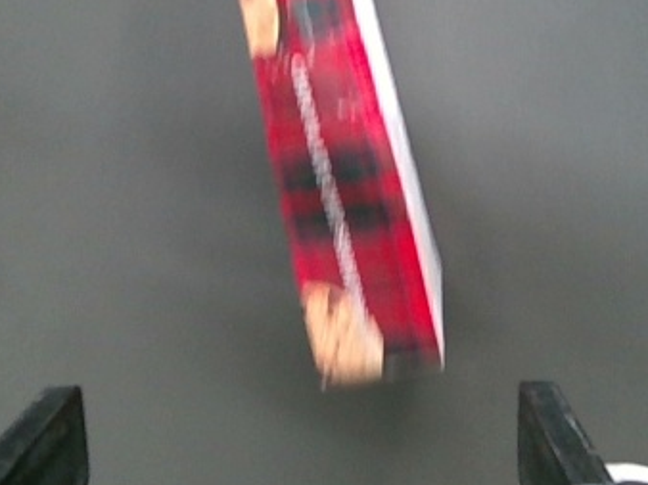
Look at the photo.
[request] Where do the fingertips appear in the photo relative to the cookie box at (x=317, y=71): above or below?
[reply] In the photo, the fingertips are below the cookie box at (x=317, y=71).
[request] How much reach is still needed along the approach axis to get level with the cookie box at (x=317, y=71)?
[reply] 7.4 centimetres more.
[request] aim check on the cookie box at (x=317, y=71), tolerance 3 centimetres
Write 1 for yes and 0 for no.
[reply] 0
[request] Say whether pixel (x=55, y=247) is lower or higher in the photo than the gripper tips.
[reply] Pixel (x=55, y=247) is higher in the photo.
